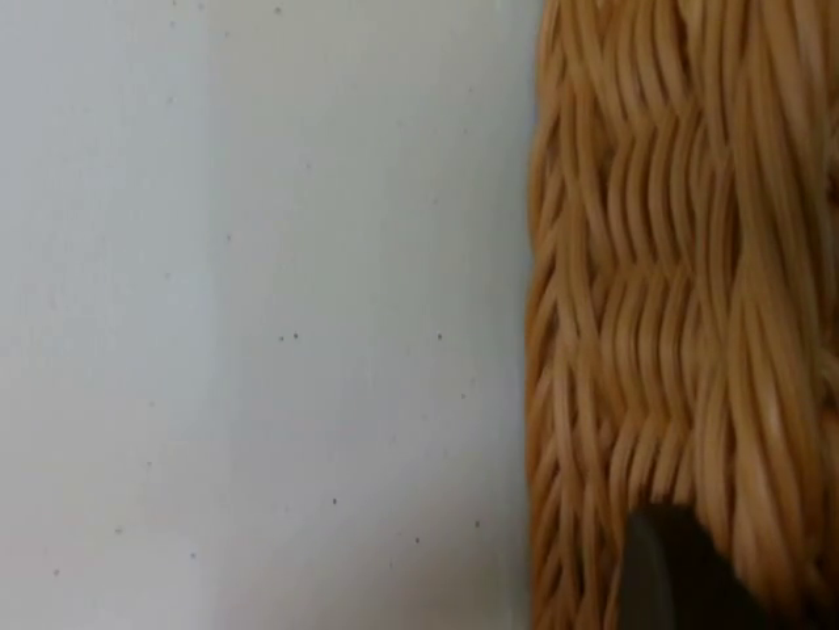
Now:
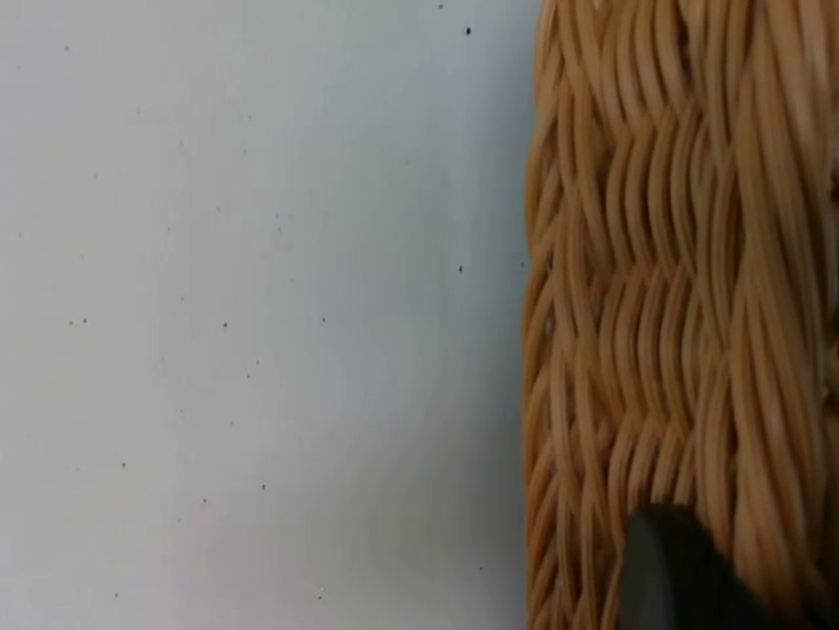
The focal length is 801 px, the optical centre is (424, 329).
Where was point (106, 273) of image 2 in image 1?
[315, 279]
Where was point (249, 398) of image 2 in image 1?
[468, 422]
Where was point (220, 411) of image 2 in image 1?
[436, 437]
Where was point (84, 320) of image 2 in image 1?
[292, 334]
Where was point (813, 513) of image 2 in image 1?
on the gripper
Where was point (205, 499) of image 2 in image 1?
[418, 538]
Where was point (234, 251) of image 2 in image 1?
[453, 250]
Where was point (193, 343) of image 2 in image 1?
[407, 358]
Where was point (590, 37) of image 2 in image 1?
moved
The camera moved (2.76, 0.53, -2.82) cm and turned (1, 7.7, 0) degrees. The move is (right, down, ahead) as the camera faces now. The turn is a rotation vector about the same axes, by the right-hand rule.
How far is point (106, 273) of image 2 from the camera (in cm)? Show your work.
Match in image 1: (315, 279)
Lens distortion: small
Corrected for the turn = (315, 279) rotated by (-1, -7.7, 0) degrees = (203, 292)
Parallax in x = 203 - 106 = 97 px
Pixels from centre = 203 - 424 = -221 px
Depth = (focal length * move right - pixels from centre * move ahead) / parallax = (801 * 2.76 - (-221) * (-2.82)) / 97 = (2210.76 - 623.22) / 97 = 1587.54 / 97 = 16.4 cm
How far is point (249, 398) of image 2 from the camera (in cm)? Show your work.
Match in image 1: (468, 422)
Lens distortion: small
Corrected for the turn = (468, 422) rotated by (-1, -7.7, 0) degrees = (360, 436)
Parallax in x = 360 - 249 = 111 px
Pixels from centre = 360 - 424 = -64 px
Depth = (focal length * move right - pixels from centre * move ahead) / parallax = (801 * 2.76 - (-64) * (-2.82)) / 111 = (2210.76 - 180.48) / 111 = 2030.28 / 111 = 18.3 cm
